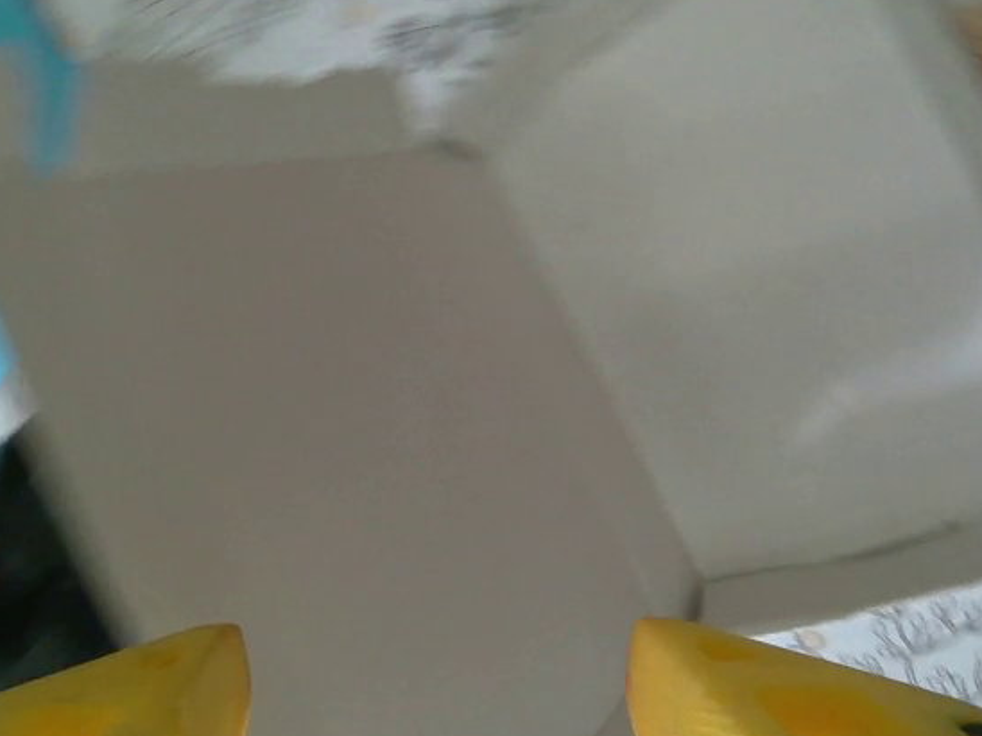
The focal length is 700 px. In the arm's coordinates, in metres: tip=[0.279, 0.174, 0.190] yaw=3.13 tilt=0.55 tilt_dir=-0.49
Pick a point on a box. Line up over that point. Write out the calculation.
Box: at (353, 409)
Going straight down, the gripper lands at: (675, 398)
Error right in the image ≈ -0.060 m
Error up in the image ≈ 0.014 m
Image right, in the arm's axes = (cos(yaw), sin(yaw)) = (cos(3.13), sin(3.13)) = (-1.000, 0.012)
Image up, in the arm's axes = (-sin(yaw), cos(yaw)) = (-0.012, -1.000)
Move = error right * image right + error up * image up = -0.060 * (-1.000, 0.012) + 0.014 * (-0.012, -1.000) = (0.060, -0.015) m
Target = tip + move = (0.279, 0.174) + (0.060, -0.015) = (0.339, 0.159) m
Length of the move = sqrt(0.060^2 + (-0.015)^2) = 0.062 m
Lined up to begin with (within 0.02 m)? 0.062 >= 0.02, so no
